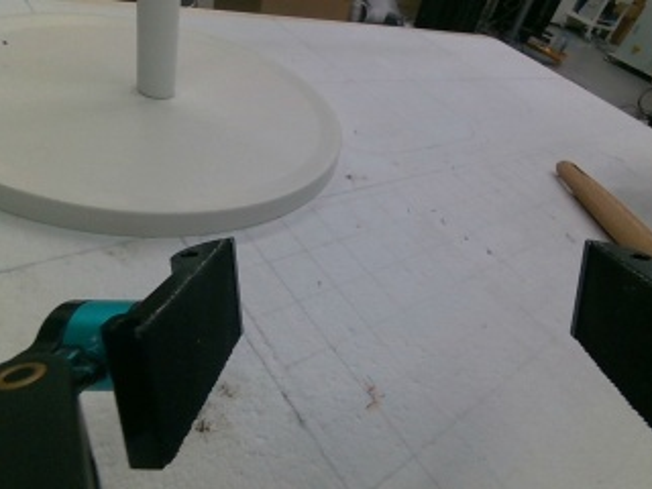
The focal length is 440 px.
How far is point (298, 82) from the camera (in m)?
0.31
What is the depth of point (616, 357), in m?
0.09
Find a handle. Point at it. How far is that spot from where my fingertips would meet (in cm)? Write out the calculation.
Where the fingertips would meet: at (402, 273), depth ~ 11.4 cm
Handle: at (610, 214), depth ~ 29.7 cm
Ahead = object depth - fingertip depth = 29.7 - 11.4 = 18.3 cm
Right of the fingertips ~ 15.6 cm
Down from the fingertips ~ -2.7 cm
Straight-line distance = sqrt(ahead**2 + right**2 + down**2) = sqrt(18.3**2 + 15.6**2 + (-2.7)**2) = 24.2 cm
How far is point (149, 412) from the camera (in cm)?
6.5
